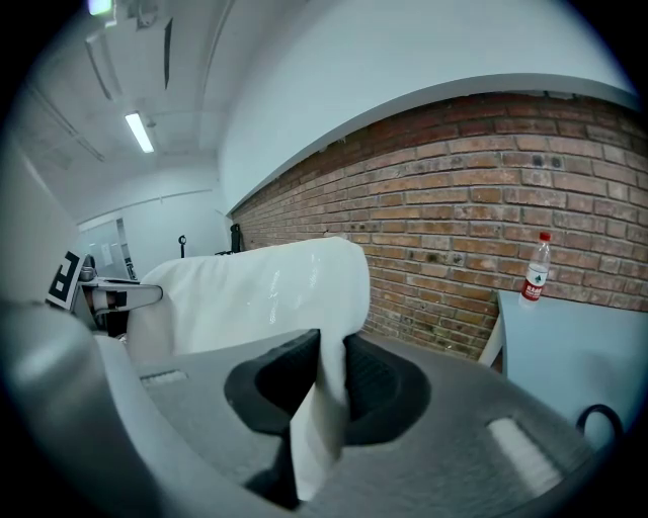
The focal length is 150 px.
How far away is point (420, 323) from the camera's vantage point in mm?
637

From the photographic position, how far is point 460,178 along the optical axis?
39.4 cm

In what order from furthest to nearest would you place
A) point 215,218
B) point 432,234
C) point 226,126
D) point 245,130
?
1. point 215,218
2. point 226,126
3. point 245,130
4. point 432,234

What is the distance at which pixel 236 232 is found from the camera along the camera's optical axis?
2819 mm

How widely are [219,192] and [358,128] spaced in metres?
3.784

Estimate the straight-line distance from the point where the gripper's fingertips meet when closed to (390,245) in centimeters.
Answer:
65.1

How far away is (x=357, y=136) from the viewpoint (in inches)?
24.41

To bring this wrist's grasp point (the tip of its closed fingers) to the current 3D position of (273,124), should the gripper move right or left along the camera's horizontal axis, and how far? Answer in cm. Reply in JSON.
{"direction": "left", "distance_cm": 36.5}

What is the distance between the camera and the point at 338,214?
85.8 cm

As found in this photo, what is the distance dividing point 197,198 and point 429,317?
4.338m

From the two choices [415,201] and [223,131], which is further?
[223,131]

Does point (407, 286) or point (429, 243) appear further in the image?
point (407, 286)

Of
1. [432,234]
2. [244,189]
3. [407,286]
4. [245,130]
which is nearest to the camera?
[432,234]

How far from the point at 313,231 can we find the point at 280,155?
56.7cm

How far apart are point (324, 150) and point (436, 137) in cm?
60.1

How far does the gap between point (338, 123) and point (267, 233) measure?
1.450 meters

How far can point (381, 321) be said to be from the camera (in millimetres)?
821

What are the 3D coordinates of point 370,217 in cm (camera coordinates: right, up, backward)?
(21.2, 18.2, -71.5)

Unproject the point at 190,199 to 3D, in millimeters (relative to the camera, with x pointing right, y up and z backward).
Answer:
(-3062, 1235, -2661)

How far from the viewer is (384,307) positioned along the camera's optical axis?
2.563 feet

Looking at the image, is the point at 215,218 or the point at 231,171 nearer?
the point at 231,171

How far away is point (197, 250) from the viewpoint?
2.937 m

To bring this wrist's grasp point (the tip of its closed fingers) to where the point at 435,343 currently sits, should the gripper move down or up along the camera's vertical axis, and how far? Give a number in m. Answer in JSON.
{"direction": "down", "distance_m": 0.384}

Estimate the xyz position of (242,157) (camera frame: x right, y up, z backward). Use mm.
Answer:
(-966, 1118, -1449)

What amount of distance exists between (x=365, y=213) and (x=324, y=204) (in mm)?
300

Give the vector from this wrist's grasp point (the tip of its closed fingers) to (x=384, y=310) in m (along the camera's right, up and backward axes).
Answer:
(0.327, -0.256, -0.681)

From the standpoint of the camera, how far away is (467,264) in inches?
17.57
